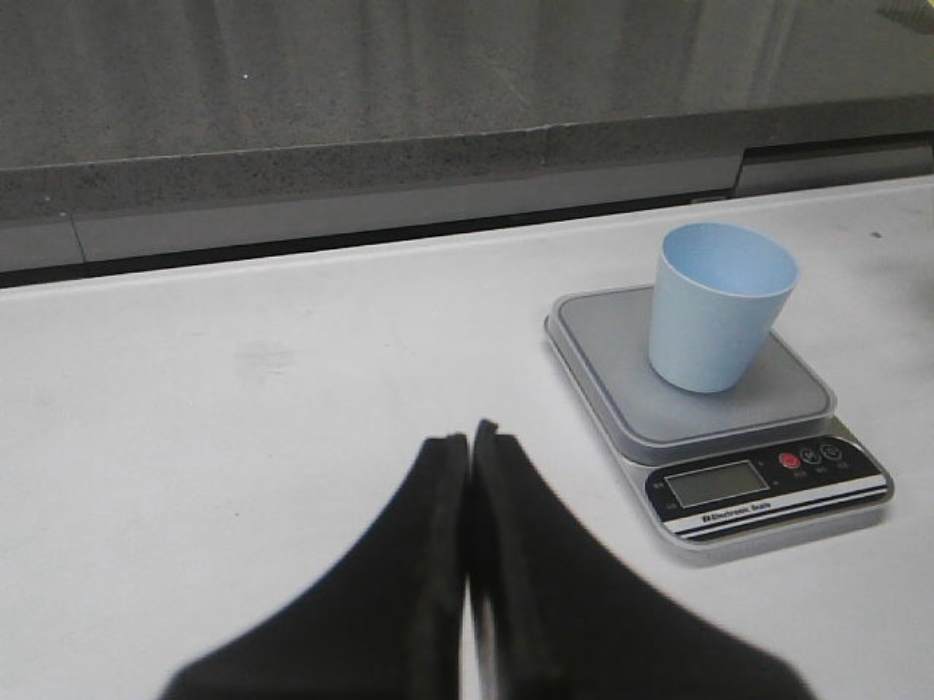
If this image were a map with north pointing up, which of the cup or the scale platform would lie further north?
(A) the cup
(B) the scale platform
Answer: (A) the cup
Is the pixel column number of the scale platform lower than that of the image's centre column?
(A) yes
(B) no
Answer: (B) no
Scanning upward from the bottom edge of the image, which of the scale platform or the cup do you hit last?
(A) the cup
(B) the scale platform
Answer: (A) the cup
